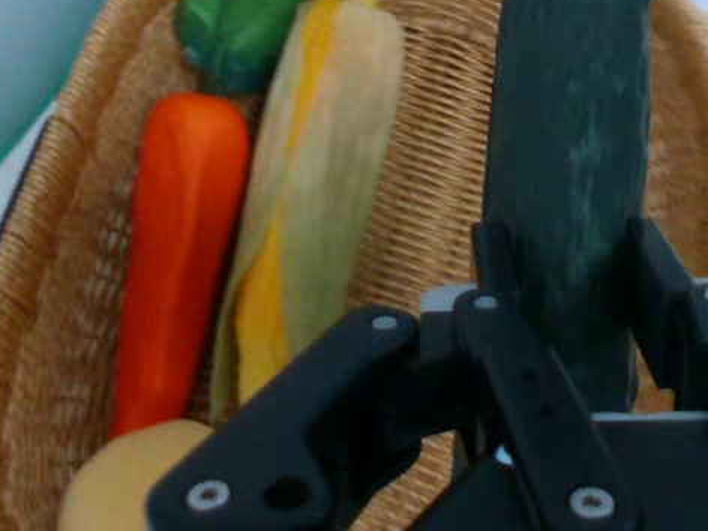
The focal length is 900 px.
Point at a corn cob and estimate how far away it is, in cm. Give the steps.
Pixel: (315, 201)
Endpoints: (251, 178), (371, 209)
Apparent size = sqrt((371 - 251)^2 + (209 - 178)^2) = 124 px
Physical size ≈ 5.2 cm
Distance from the camera = focal length * physical size / apparent size = 900 * 5.2 / 124 = 37.7 cm
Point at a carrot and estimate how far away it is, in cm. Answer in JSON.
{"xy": [171, 246], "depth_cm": 36.5}
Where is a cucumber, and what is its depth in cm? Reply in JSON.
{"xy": [570, 98], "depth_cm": 17.8}
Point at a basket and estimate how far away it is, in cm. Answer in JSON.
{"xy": [437, 171], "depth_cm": 42.0}
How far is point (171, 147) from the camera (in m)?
0.37
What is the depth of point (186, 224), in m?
0.37
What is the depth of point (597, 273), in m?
0.18
